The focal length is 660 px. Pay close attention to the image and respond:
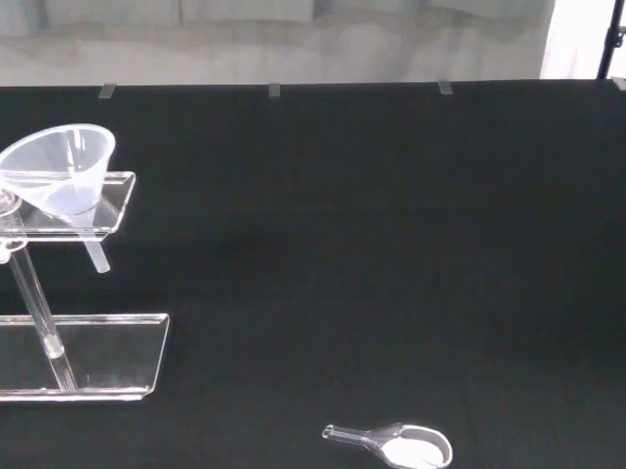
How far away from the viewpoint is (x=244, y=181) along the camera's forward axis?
85.8 centimetres

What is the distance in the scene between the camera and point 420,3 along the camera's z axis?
1.230 metres

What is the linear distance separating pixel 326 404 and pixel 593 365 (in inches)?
10.18

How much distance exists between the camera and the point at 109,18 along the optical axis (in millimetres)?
1216

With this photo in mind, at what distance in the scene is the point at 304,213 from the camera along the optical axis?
80.7 cm

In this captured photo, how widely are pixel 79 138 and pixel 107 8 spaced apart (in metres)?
0.792

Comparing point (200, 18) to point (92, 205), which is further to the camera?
point (200, 18)

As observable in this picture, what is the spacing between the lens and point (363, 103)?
3.355ft

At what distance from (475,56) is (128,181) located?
0.979m

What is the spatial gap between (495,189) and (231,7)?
2.062 feet

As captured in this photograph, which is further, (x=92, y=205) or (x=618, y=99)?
(x=618, y=99)

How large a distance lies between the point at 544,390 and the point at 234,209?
408 millimetres

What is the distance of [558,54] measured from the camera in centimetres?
134.8

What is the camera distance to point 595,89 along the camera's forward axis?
1060 millimetres

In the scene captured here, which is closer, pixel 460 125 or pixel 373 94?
pixel 460 125

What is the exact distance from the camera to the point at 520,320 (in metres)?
0.674

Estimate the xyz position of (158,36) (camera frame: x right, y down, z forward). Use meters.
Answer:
(-0.289, -0.374, 1.257)

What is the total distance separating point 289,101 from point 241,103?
0.073 m

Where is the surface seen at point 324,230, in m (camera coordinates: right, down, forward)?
(0.014, -0.005, 0.784)

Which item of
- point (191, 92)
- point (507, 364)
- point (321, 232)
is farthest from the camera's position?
point (191, 92)

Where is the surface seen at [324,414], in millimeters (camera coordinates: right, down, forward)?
(11, 159, 585)

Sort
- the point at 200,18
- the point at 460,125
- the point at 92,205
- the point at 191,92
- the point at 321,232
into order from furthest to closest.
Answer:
the point at 200,18 > the point at 191,92 > the point at 460,125 > the point at 321,232 > the point at 92,205

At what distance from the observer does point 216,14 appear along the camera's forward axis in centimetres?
121.3
